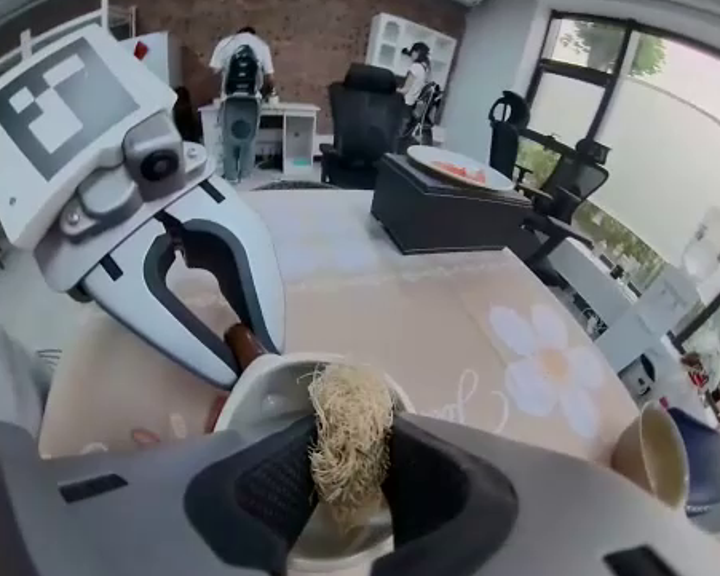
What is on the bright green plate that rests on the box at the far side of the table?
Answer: The plate is white rather than green, and it holds something reddish-orange.
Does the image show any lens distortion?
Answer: Yes, the wide-angle view bends straight lines, such as the window frames and the edges of the table.
Under 60 mm from the camera, the straw-coloured fibre scrubber near x=352, y=430?
Answer: No
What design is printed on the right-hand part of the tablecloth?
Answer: A large white flower with a yellowish-orange centre is printed there.
